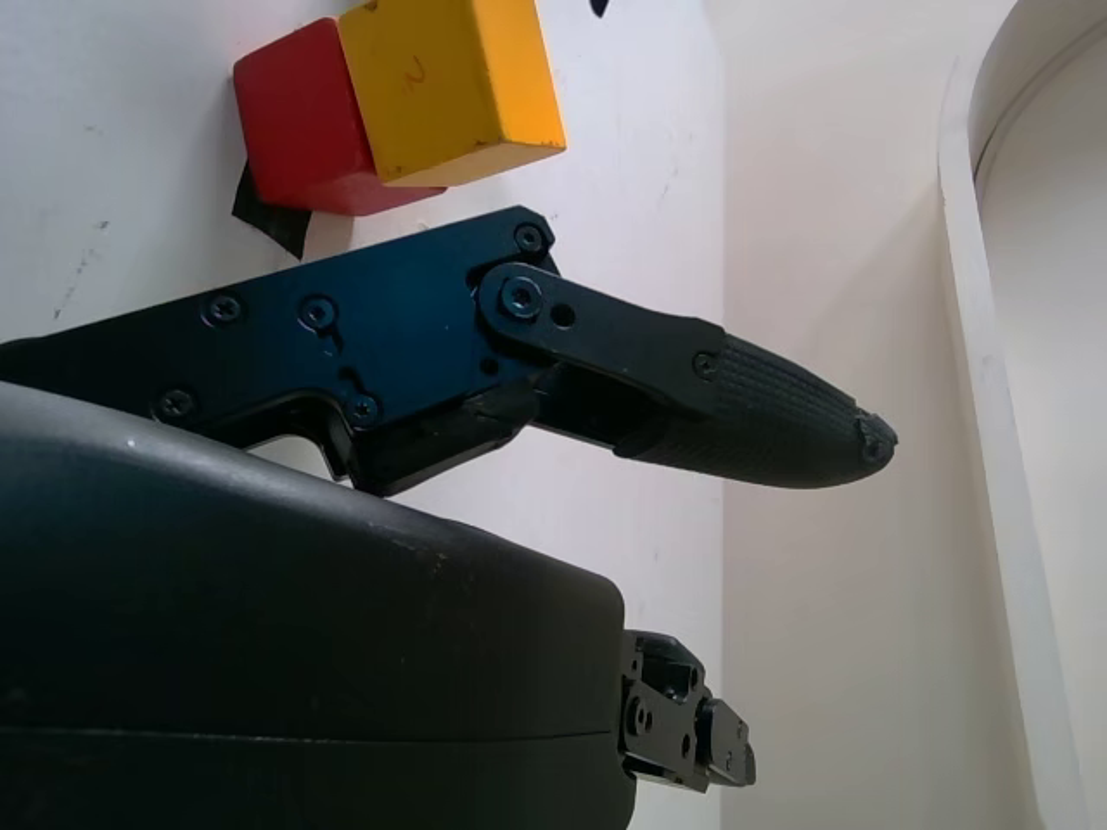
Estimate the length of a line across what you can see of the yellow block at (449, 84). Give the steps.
Real span ~ 5.9 cm
Edge pixels: (361, 105), (546, 63)
Span in pixels = sqrt((546 - 361)**2 + (105 - 63)**2) = 190 px
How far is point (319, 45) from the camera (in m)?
0.209
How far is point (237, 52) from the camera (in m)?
0.229
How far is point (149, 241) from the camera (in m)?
0.197
